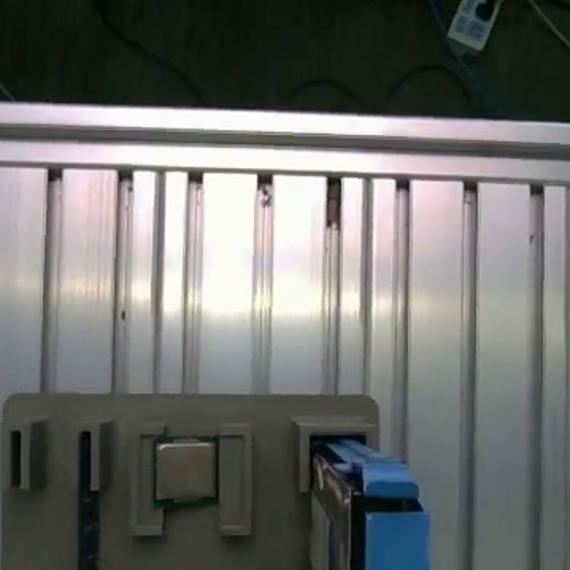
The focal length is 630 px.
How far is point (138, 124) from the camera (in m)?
0.36
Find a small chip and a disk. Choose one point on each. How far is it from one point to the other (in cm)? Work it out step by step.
Small chip: at (184, 467), depth ≈ 33.8 cm
Disk: at (367, 507), depth ≈ 20.1 cm
Difference in the image plane ≈ 7.9 cm
Depth difference = 33.8 - 20.1 = 13.7 cm
Straight-line distance = sqrt(difference in the image plane^2 + depth difference^2) = sqrt(7.9^2 + 13.7^2) = 15.8 cm
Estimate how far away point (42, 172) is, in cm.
35.8
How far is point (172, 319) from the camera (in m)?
0.36
